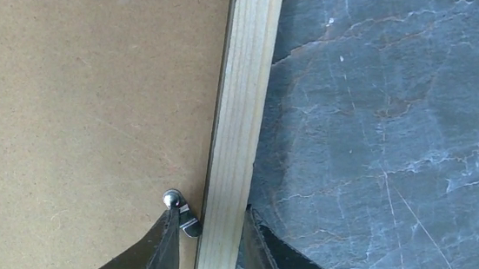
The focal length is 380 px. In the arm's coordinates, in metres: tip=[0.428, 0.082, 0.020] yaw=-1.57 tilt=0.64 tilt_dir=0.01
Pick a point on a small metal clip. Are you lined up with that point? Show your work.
Small metal clip: pixel (173, 199)
Where the gripper would land, going straight down: (212, 216)
Offset right in the image ~ -0.016 m
Offset up in the image ~ 0.006 m
Image right, in the arm's axes = (cos(yaw), sin(yaw)) = (cos(-1.57), sin(-1.57)) = (0.001, -1.000)
Image up, in the arm's axes = (-sin(yaw), cos(yaw)) = (1.000, 0.001)
Move = offset right * image right + offset up * image up = -0.016 * (0.001, -1.000) + 0.006 * (1.000, 0.001) = (0.006, 0.016) m
New position = tip + move = (0.428, 0.082) + (0.006, 0.016) = (0.434, 0.098) m
Length of the move = sqrt(0.006**2 + 0.016**2) = 0.017 m
Lined up (within 0.02 m)? 0.017 < 0.02, so yes
